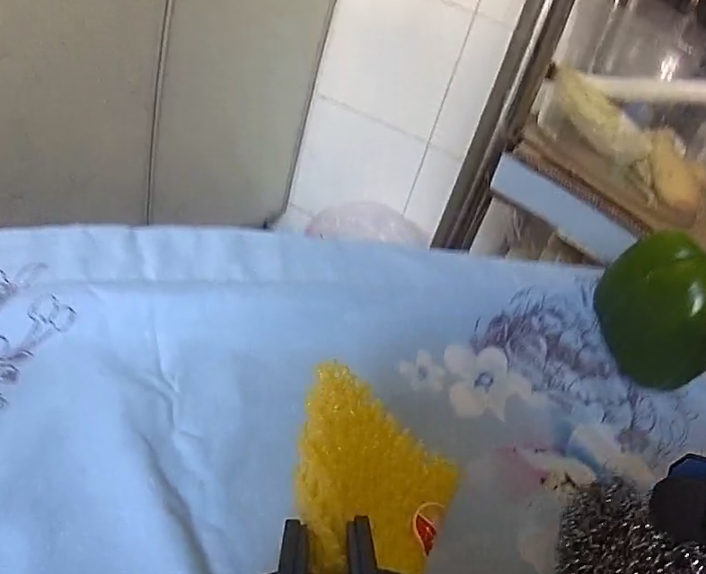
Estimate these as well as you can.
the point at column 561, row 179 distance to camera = 44.7 centimetres
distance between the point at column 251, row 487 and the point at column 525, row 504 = 11.3 centimetres
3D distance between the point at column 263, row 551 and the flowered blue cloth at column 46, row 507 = 7.5 centimetres
